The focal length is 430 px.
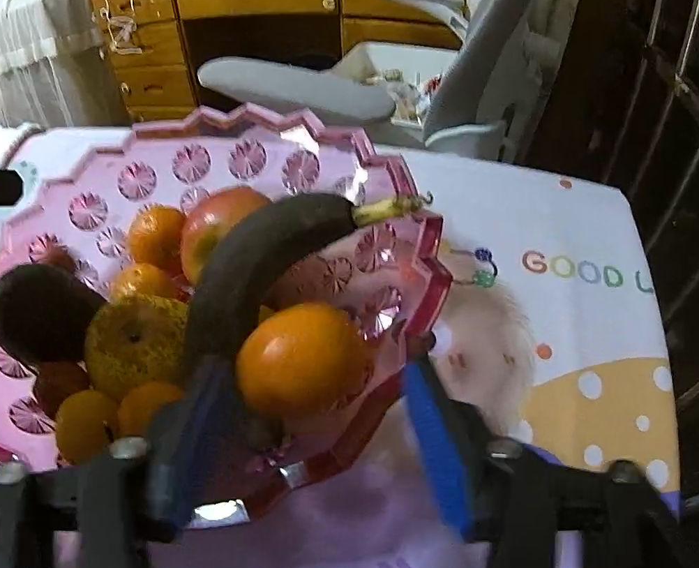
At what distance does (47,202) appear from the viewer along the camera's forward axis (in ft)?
0.79

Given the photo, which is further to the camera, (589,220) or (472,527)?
(589,220)

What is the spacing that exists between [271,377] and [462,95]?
41.8 cm

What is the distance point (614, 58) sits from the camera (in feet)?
1.90

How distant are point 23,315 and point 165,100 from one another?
1334 mm

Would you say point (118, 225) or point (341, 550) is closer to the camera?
point (341, 550)

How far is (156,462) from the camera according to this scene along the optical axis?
0.07m

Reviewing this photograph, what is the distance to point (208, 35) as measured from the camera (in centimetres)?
114.3

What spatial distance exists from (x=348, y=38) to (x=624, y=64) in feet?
2.25

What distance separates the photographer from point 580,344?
238 millimetres

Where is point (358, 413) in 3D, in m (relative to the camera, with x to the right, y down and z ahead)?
(0.004, 0.046, 0.149)

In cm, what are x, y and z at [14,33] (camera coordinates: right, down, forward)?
(-117.6, -87.6, 96.6)

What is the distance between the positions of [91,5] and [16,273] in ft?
4.86

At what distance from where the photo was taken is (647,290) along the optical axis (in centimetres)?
26.0

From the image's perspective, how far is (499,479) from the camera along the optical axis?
0.07 meters

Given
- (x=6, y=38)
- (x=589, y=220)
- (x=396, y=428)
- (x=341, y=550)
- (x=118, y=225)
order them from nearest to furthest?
(x=341, y=550) → (x=396, y=428) → (x=118, y=225) → (x=589, y=220) → (x=6, y=38)

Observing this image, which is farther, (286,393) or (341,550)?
(341,550)

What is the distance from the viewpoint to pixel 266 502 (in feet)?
0.42

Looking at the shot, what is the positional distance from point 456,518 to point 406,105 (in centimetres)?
72.7

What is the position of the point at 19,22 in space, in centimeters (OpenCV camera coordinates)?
(-113.3, -89.1, 93.4)

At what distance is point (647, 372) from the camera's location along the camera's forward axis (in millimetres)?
221

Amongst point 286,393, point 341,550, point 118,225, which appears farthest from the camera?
point 118,225

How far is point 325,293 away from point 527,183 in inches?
8.10
